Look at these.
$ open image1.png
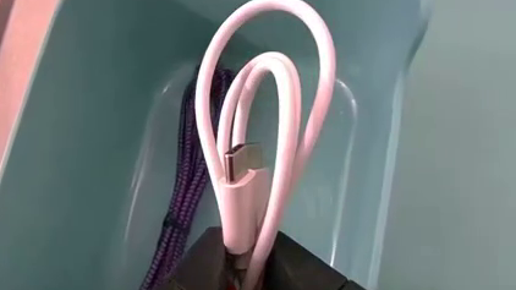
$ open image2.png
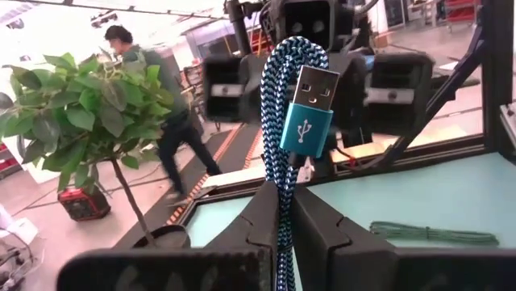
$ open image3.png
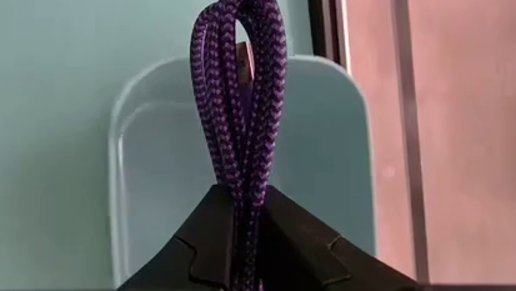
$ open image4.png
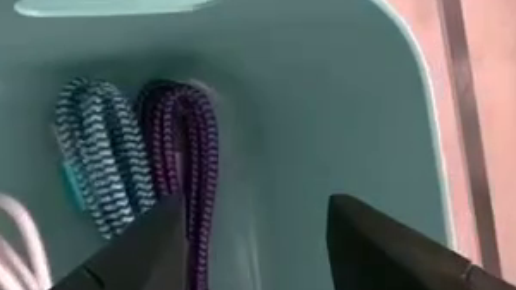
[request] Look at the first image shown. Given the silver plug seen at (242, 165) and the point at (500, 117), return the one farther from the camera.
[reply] The point at (500, 117).
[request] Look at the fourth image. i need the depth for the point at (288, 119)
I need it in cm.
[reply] 17.8 cm.
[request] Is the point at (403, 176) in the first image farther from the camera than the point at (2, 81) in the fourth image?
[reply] Yes.
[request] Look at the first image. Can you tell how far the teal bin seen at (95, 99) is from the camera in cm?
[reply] 18.9 cm.
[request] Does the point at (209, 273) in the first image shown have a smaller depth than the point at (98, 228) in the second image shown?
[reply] Yes.
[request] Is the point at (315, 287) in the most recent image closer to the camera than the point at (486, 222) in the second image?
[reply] Yes.
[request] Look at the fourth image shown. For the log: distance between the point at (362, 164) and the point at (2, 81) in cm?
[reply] 10.8 cm.
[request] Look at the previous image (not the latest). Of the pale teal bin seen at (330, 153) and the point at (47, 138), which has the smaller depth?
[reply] The point at (47, 138).
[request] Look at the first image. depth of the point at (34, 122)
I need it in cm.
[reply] 15.9 cm.
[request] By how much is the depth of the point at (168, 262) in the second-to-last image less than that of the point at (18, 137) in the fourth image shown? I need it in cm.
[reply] 9.7 cm.
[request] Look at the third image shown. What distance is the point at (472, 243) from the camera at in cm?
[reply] 176.4 cm.
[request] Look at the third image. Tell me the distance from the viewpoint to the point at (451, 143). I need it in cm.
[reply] 170.6 cm.
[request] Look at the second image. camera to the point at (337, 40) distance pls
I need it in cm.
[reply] 21.2 cm.
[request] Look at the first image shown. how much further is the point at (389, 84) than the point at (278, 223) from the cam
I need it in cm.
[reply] 8.0 cm.
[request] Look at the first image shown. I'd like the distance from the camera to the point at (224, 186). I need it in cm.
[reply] 9.3 cm.
